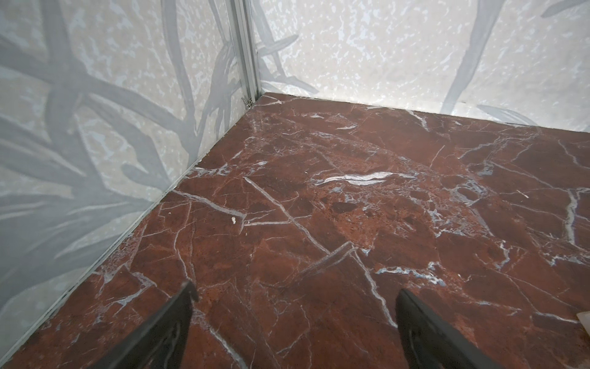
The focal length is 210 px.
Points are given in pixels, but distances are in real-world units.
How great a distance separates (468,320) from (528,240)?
0.360 feet

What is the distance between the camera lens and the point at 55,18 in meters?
0.184

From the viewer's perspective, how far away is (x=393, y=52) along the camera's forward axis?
35.4 cm

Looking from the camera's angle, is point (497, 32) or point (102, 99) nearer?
point (102, 99)

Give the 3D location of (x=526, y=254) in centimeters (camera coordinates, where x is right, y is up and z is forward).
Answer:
(21.0, -6.0, 18.7)

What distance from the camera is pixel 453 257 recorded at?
0.188 meters

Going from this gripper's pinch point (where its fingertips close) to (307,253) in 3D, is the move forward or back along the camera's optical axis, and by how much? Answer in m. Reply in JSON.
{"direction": "forward", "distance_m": 0.103}

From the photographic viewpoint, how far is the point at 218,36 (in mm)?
361

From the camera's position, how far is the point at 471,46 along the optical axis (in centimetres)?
31.7

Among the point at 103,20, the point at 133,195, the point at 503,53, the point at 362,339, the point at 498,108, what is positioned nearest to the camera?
the point at 362,339

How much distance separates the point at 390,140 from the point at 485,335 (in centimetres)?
22.9

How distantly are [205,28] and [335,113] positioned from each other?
24.8 centimetres

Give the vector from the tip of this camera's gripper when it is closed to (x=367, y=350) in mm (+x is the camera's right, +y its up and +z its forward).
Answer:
(52, -59, 52)

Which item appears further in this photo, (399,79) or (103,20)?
(399,79)

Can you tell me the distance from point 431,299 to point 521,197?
17.1 centimetres

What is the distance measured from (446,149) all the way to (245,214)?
0.286 metres

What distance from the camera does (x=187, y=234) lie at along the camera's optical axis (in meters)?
0.215

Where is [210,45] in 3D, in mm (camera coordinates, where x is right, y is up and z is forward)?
(-142, 218, 349)

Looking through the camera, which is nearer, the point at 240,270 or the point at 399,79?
the point at 240,270

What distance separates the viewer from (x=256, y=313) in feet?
0.541

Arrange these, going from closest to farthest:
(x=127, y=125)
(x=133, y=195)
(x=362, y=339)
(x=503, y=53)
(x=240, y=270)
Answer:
(x=362, y=339), (x=240, y=270), (x=127, y=125), (x=133, y=195), (x=503, y=53)

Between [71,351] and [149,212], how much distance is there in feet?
0.389

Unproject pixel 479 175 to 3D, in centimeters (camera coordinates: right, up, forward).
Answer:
(22.8, 1.0, 25.4)

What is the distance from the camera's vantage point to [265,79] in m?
0.460

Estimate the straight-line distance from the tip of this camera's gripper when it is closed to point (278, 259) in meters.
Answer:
0.102

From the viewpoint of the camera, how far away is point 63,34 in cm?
19.0

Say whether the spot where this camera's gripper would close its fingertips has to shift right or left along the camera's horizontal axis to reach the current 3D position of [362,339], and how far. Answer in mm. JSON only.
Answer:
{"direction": "right", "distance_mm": 51}
